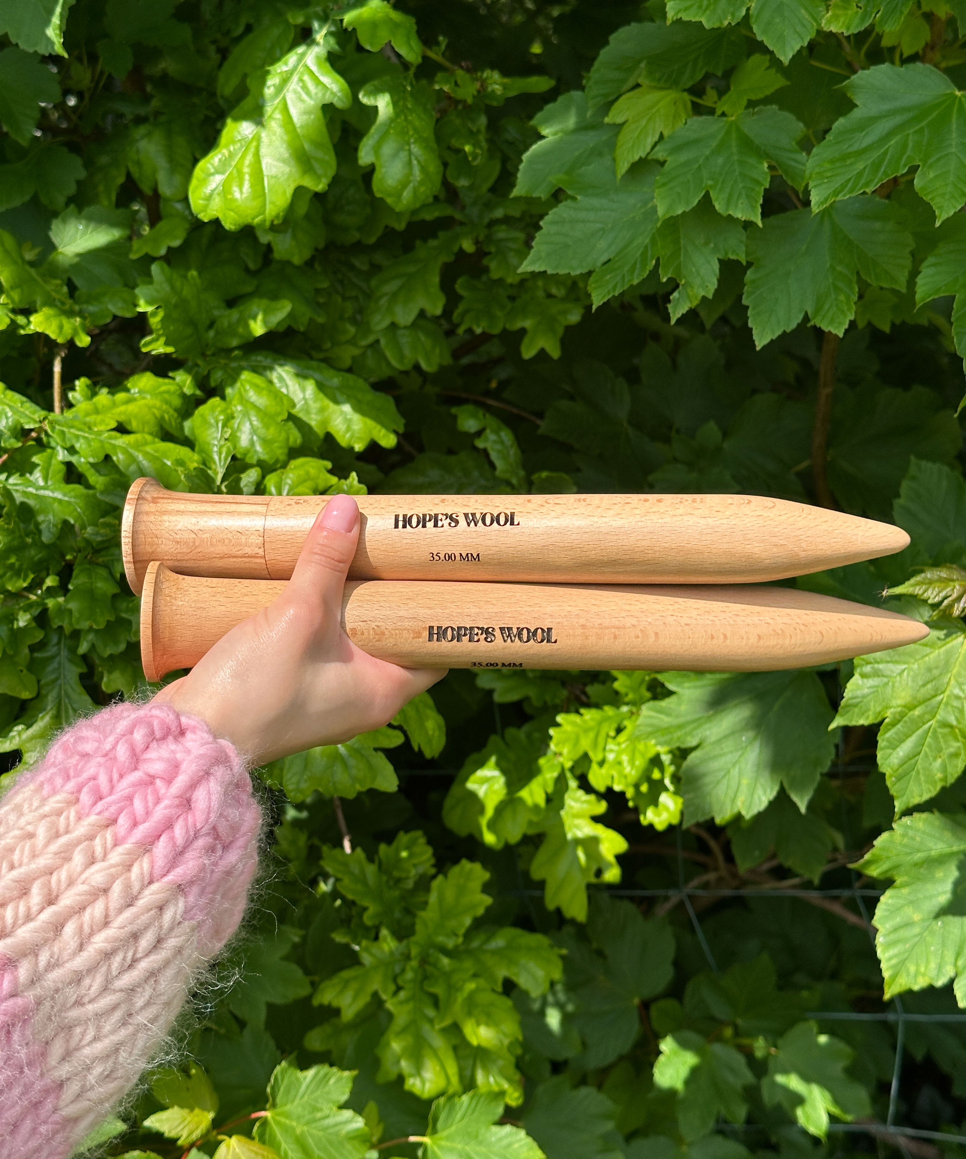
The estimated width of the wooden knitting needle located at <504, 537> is three centimetres.
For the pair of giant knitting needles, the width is seven centimetres.
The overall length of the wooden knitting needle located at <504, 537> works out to thirty-two centimetres.
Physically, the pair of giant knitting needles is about thirty-three centimetres in length.
